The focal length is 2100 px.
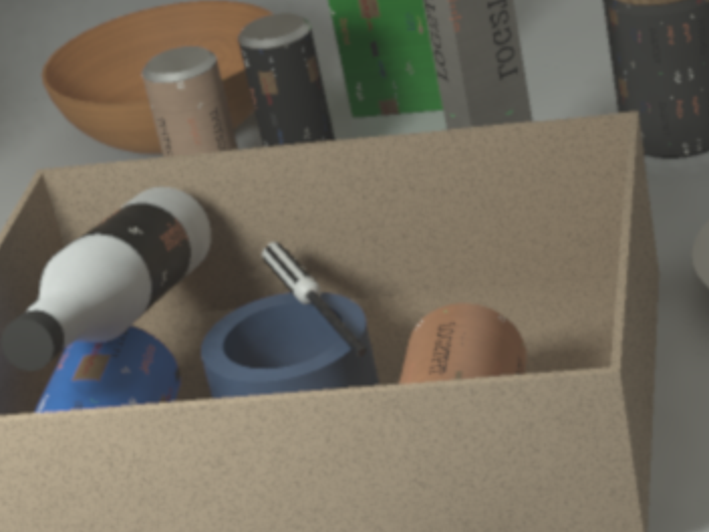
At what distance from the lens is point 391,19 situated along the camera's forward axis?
5.327 ft

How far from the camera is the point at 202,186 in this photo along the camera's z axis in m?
1.39

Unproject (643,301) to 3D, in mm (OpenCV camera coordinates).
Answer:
(172, 21, 1242)

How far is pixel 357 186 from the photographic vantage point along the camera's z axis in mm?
1375

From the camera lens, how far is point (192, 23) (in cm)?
176.5

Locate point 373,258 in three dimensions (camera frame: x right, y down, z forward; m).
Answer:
(0.013, -0.005, 1.402)

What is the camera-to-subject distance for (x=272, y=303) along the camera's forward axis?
133.8 cm

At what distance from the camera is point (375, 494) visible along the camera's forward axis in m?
1.13

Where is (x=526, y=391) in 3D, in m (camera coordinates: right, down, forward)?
(0.089, 0.065, 1.083)

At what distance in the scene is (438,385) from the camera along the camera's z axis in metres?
1.09

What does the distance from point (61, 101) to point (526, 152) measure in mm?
449

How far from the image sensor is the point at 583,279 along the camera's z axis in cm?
138.6

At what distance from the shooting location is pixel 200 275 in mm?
1428
